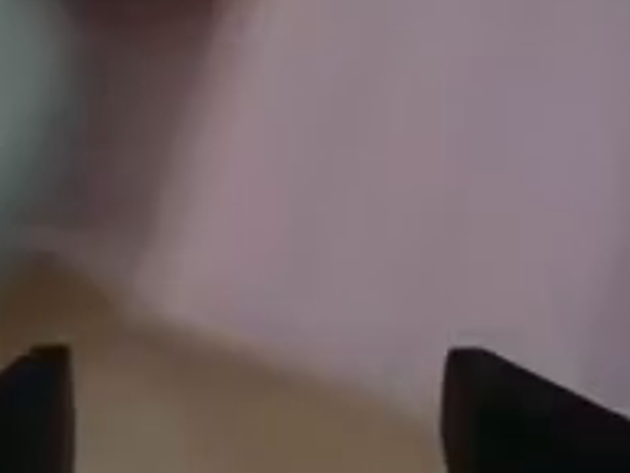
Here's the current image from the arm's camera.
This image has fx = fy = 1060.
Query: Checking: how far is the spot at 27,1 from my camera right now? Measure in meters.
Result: 0.172m or so.
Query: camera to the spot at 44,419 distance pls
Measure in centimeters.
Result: I'd say 8.5cm.
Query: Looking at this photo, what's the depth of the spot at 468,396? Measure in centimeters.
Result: I'd say 10.2cm.
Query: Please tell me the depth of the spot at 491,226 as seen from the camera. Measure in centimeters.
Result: Depth: 17.6cm.
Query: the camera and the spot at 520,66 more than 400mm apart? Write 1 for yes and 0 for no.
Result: 0
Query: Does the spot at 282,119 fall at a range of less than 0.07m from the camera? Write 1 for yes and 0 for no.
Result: 0
